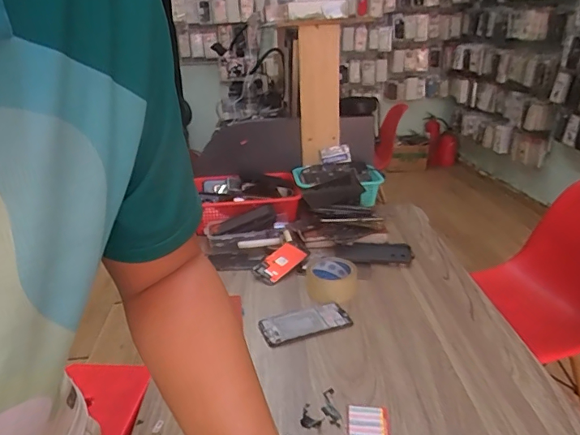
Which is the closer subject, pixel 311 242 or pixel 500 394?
pixel 500 394

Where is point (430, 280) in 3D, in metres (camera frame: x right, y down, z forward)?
(0.291, 0.130, 0.942)

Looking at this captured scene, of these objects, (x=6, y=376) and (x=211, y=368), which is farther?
(x=211, y=368)

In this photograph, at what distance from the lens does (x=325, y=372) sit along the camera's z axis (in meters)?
0.694

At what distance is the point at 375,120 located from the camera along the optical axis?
4.327 feet

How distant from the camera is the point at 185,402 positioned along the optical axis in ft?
1.199

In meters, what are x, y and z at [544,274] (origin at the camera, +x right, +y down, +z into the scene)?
(0.816, 0.183, 1.458)

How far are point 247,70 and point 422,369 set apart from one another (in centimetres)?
202.1

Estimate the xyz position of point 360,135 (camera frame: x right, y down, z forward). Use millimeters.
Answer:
(204, -236, 1314)

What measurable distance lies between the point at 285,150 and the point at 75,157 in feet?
3.560

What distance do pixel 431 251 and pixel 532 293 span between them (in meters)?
0.657

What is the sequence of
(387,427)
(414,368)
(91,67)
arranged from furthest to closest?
1. (414,368)
2. (387,427)
3. (91,67)

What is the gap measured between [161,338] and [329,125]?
985 mm

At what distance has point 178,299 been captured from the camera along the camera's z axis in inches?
15.33

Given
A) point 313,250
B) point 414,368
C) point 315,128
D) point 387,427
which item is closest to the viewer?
point 387,427

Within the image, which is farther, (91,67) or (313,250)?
(313,250)

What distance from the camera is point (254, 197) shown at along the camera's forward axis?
1.145 metres

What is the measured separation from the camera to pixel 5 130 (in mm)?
215

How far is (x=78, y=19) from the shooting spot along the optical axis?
9.03 inches

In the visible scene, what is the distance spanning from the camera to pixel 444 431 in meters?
0.591

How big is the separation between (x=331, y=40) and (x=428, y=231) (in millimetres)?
552

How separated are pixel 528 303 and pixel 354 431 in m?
1.120

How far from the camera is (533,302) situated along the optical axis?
57.60 inches
